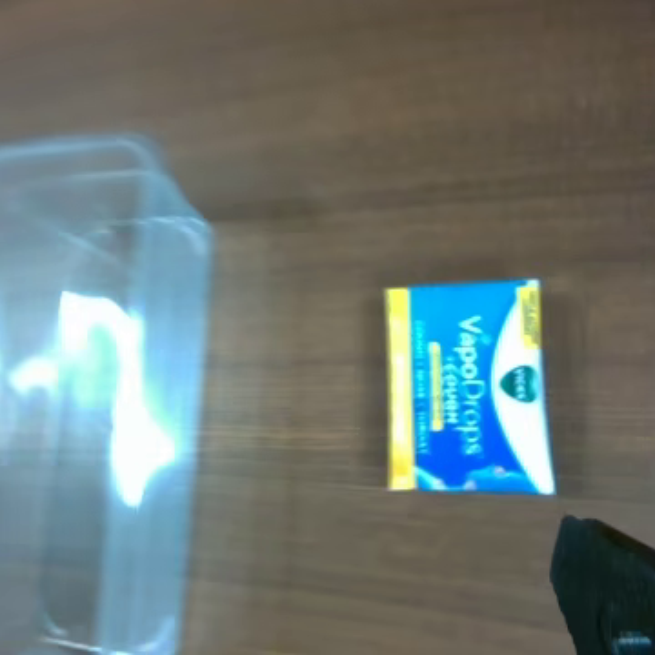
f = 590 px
Q: How far forward, along the gripper's axis, is the blue box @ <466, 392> from the tips of the jaws, in centimeters?
A: Along the gripper's pointing direction, the blue box lies ahead of the fingertips by 19.7 centimetres.
Q: How far from the camera would you say the container @ <62, 393> is, in centimeters?
A: From the viewpoint of this photo, the container @ <62, 393> is 41.8 centimetres away.
Q: Where's the container @ <62, 393> relative to the claw, left or right?
A: The container @ <62, 393> lies to the gripper's left.
